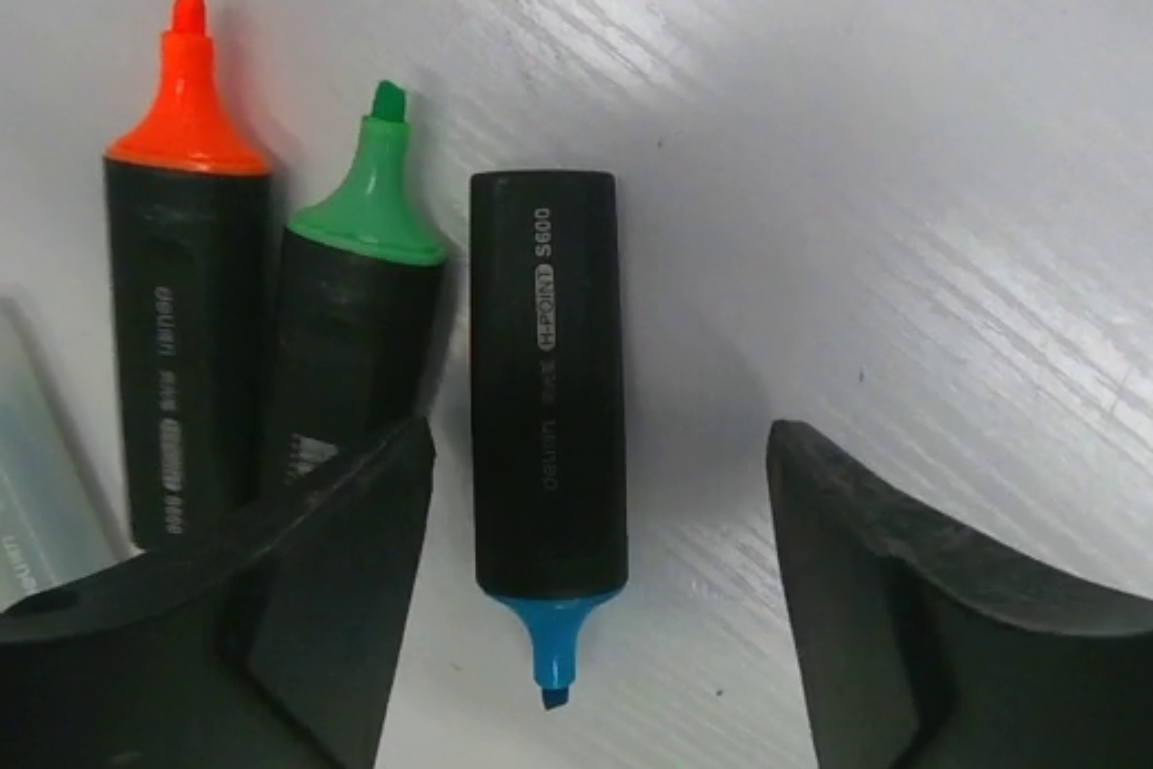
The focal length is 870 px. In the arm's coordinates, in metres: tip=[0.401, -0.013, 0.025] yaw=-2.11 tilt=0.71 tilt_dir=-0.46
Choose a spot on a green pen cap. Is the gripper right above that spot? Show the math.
Green pen cap: pixel (367, 218)
Going straight down, the gripper lands at: (598, 436)
Gap right in the picture: about -0.036 m
Gap up in the picture: about 0.038 m
Picture right, in the arm's axes = (cos(yaw), sin(yaw)) = (cos(-2.11), sin(-2.11)) = (-0.513, -0.858)
Picture up, in the arm's axes = (-sin(yaw), cos(yaw)) = (0.858, -0.513)
Move = gap right * picture right + gap up * picture up = -0.036 * (-0.513, -0.858) + 0.038 * (0.858, -0.513) = (0.051, 0.011) m
Goal = tip + move = (0.401, -0.013) + (0.051, 0.011) = (0.452, -0.002) m
Distance to move = sqrt(0.051^2 + 0.011^2) = 0.052 m
Lined up (within 0.02 m)? 0.052 >= 0.02, so no
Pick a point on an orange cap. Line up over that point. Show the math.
Orange cap: pixel (189, 134)
Going straight down, the gripper lands at: (598, 436)
Gap right in the picture: about -0.064 m
Gap up in the picture: about 0.051 m
Picture right, in the arm's axes = (cos(yaw), sin(yaw)) = (cos(-2.11), sin(-2.11)) = (-0.513, -0.858)
Picture up, in the arm's axes = (-sin(yaw), cos(yaw)) = (0.858, -0.513)
Move = gap right * picture right + gap up * picture up = -0.064 * (-0.513, -0.858) + 0.051 * (0.858, -0.513) = (0.077, 0.029) m
Goal = tip + move = (0.401, -0.013) + (0.077, 0.029) = (0.478, 0.016) m
Distance to move = sqrt(0.077^2 + 0.029^2) = 0.082 m
Lined up before the move (within 0.02 m)? 0.082 >= 0.02, so no
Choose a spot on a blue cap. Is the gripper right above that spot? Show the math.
Blue cap: pixel (554, 618)
Going straight down, the gripper lands at: (598, 436)
Gap right in the picture: about -0.007 m
Gap up in the picture: about -0.032 m
Picture right, in the arm's axes = (cos(yaw), sin(yaw)) = (cos(-2.11), sin(-2.11)) = (-0.513, -0.858)
Picture up, in the arm's axes = (-sin(yaw), cos(yaw)) = (0.858, -0.513)
Move = gap right * picture right + gap up * picture up = -0.007 * (-0.513, -0.858) + (-0.032) * (0.858, -0.513) = (-0.024, 0.022) m
Goal = tip + move = (0.401, -0.013) + (-0.024, 0.022) = (0.377, 0.009) m
Distance to move = sqrt((-0.024)^2 + 0.022^2) = 0.033 m
Lined up (within 0.02 m)? 0.033 >= 0.02, so no
